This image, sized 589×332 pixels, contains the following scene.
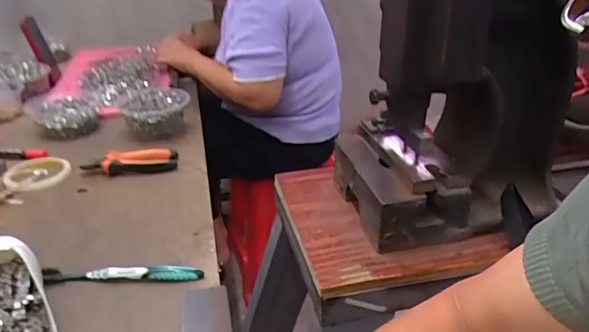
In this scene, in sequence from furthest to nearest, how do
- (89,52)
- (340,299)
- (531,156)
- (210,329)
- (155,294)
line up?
1. (89,52)
2. (531,156)
3. (340,299)
4. (155,294)
5. (210,329)

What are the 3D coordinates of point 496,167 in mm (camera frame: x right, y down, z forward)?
(279, 2, 651)

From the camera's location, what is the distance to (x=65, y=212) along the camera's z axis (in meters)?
0.655

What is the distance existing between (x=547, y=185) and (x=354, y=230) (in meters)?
0.283

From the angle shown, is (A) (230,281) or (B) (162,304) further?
(A) (230,281)

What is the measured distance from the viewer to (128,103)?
0.900 meters

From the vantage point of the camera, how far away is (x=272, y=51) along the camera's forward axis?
1134mm

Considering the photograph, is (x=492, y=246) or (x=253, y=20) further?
(x=253, y=20)

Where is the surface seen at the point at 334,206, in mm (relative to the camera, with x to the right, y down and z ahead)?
(63, 63, 740)

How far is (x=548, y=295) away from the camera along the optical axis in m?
0.326

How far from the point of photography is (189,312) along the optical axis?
485mm

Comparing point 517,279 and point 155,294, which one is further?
point 155,294

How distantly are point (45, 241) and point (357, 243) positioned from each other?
42.0 cm

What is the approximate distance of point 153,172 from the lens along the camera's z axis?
0.776 meters

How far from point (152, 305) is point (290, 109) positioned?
75.9 centimetres

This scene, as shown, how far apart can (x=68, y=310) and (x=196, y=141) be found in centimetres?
45.2

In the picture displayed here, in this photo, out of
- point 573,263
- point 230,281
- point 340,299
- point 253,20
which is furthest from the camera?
point 230,281

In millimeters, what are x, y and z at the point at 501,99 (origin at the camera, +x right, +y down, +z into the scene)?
(267, -86, 609)

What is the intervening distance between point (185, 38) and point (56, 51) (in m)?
0.420

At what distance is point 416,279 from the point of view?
0.606 meters

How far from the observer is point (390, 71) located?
63.3 centimetres

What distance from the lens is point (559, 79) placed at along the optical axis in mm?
632

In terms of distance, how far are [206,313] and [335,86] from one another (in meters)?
0.842
